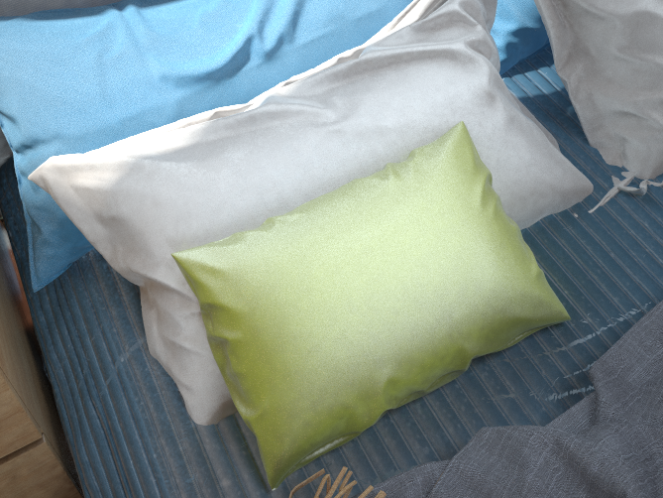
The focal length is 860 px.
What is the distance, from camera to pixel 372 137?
128 cm

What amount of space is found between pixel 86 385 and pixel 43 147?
36 cm

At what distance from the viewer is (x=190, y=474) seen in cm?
124

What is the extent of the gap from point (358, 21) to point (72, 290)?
642 mm

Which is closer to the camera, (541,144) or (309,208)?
(309,208)

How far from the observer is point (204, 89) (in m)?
1.37

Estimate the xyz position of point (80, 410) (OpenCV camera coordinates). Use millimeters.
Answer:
(-370, 230, 1377)

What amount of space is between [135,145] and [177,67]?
15 cm

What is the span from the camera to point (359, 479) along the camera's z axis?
121 cm

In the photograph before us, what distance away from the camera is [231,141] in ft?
4.21

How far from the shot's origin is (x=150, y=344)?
133 cm

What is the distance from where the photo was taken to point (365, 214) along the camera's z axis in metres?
1.20

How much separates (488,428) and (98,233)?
619 millimetres

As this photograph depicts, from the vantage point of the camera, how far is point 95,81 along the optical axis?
4.35 feet

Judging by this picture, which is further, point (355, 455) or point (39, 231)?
point (39, 231)

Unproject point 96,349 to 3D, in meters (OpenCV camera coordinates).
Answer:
(-0.35, 0.15, 1.38)

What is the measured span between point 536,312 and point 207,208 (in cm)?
48

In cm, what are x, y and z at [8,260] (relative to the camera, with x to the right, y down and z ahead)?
(-61, 2, 168)

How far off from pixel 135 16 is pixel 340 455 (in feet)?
2.42

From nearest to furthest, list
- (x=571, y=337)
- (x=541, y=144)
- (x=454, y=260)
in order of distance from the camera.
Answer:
(x=454, y=260) < (x=571, y=337) < (x=541, y=144)

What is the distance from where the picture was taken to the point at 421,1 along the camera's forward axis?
1377mm

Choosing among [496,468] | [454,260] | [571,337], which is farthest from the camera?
[571,337]

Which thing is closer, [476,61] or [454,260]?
[454,260]
